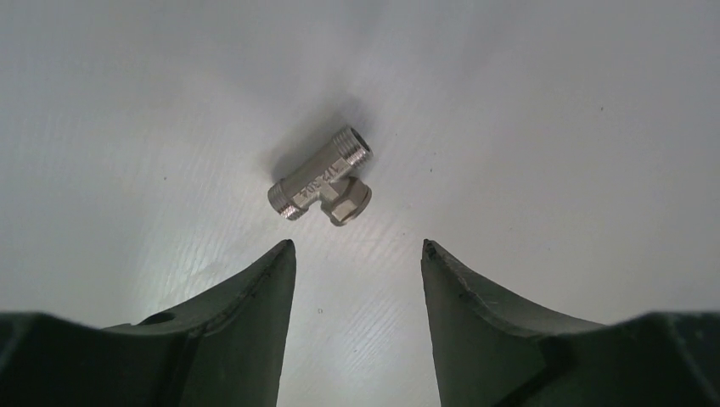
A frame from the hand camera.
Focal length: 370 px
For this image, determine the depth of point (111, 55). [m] 0.141 metres
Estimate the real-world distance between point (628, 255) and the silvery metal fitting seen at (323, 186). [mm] 229 millimetres
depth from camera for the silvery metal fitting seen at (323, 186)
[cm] 17.5 centimetres
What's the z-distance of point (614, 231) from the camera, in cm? 24.1 centimetres
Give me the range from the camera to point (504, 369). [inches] 2.4 inches
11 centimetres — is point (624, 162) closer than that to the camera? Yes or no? No
